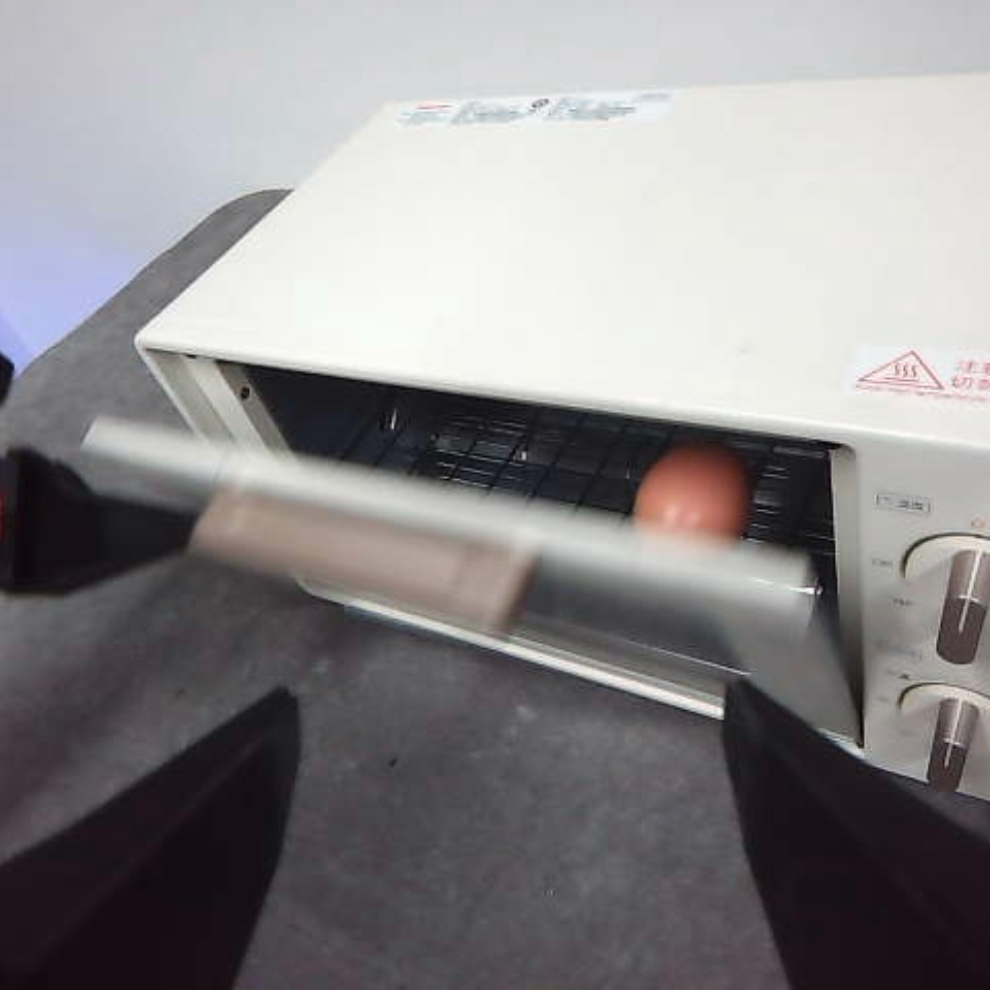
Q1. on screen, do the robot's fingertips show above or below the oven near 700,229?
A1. below

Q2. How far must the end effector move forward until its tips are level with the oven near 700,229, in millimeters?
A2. 239 millimeters

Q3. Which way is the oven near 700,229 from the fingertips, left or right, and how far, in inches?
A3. right: 3 inches

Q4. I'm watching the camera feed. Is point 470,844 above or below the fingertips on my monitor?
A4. below

